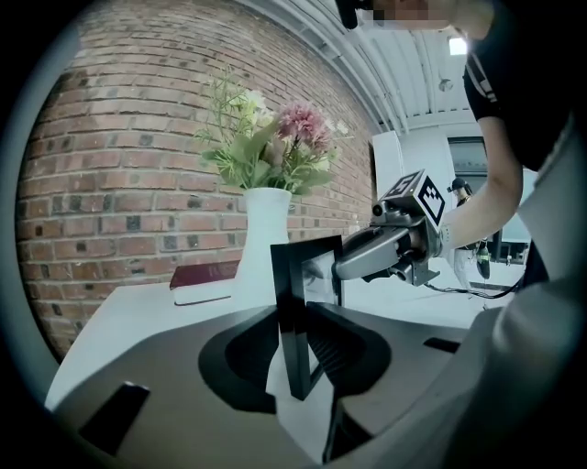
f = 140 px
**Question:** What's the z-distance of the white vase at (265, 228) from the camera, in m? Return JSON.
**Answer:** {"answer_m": 0.151}

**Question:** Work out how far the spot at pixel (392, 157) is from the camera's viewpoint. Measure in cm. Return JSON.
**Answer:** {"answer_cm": 113.0}

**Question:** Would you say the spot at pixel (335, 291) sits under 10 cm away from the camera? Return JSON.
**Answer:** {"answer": false}

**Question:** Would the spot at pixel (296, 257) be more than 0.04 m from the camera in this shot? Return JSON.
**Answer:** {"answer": true}

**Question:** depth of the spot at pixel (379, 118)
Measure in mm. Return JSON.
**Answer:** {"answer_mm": 1633}

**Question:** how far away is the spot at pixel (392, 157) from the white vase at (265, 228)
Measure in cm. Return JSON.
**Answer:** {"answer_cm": 162.1}

